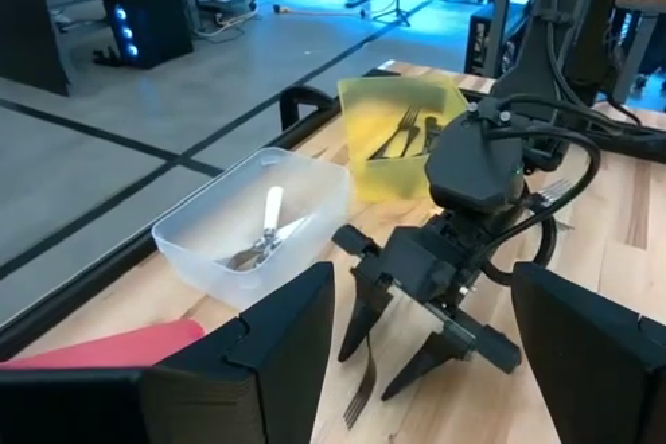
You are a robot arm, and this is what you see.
the depth at the dark fork at (369,381)?

around 0.363m

which direction should the robot hand go, and how much, to face the dark fork at (369,381) straight on

0.023m to the left; 0.206m down

